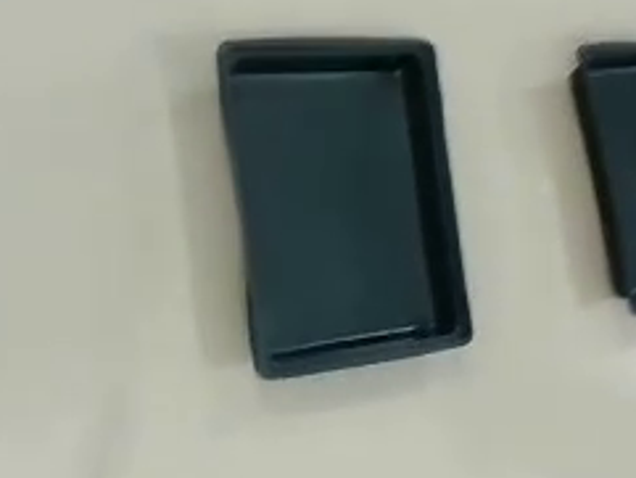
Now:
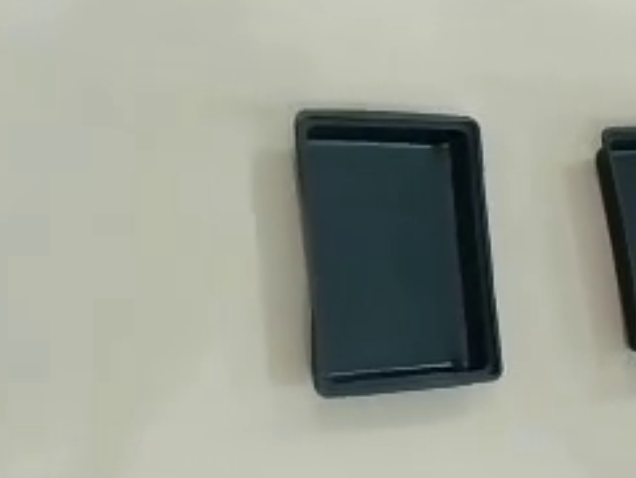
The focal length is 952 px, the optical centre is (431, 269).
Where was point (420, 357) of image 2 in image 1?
[378, 323]
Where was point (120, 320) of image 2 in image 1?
[24, 304]
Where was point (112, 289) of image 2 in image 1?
[12, 267]
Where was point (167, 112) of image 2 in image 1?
[67, 53]
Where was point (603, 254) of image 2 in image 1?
[581, 190]
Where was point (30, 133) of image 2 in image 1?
out of view
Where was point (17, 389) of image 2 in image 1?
out of view
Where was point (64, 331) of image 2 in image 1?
out of view
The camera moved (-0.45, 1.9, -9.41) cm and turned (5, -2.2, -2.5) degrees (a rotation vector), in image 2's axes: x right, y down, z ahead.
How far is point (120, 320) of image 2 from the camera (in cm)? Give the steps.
Match in image 1: (24, 304)
Lens distortion: too large to triangulate
Depth ≈ 57.7 cm
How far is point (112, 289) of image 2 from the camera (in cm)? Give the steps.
Match in image 1: (12, 267)
Lens distortion: too large to triangulate
Depth ≈ 57.8 cm
